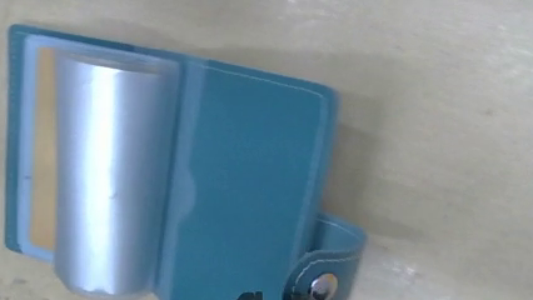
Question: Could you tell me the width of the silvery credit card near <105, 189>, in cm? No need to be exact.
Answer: about 4 cm

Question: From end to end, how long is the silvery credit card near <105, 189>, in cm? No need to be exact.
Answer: about 9 cm

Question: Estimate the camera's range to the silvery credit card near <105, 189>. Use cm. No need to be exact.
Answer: about 21 cm

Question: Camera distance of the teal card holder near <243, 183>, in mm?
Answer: about 202 mm

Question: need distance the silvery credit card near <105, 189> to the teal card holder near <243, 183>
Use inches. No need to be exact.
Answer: about 2 in

